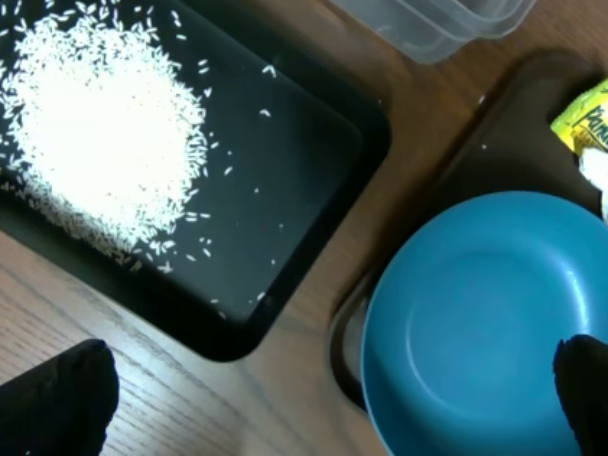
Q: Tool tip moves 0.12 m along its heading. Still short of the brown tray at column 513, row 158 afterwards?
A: Yes.
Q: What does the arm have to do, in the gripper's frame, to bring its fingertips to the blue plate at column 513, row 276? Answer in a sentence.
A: Move 0.132 m to the right, 0.129 m down and 0.210 m forward.
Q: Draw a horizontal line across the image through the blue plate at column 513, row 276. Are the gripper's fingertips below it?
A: Yes.
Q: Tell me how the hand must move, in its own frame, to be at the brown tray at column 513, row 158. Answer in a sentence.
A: Using the gripper's own axes, the move from the fingertips to the brown tray at column 513, row 158 is 0.134 m to the right, 0.054 m down and 0.253 m forward.
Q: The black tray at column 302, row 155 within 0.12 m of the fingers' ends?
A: No.
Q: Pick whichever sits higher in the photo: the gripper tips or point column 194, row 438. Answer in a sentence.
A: In the photo, the gripper tips appear higher than point column 194, row 438.
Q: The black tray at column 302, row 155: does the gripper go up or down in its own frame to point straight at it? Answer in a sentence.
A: In the end effector's frame, pointing straight at the black tray at column 302, row 155 requires the gripper to move down.
